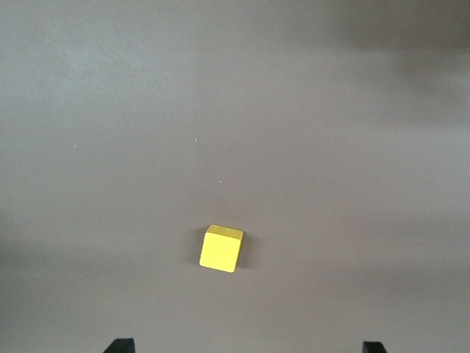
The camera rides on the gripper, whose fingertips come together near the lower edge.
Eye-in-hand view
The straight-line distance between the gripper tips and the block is 38 centimeters.
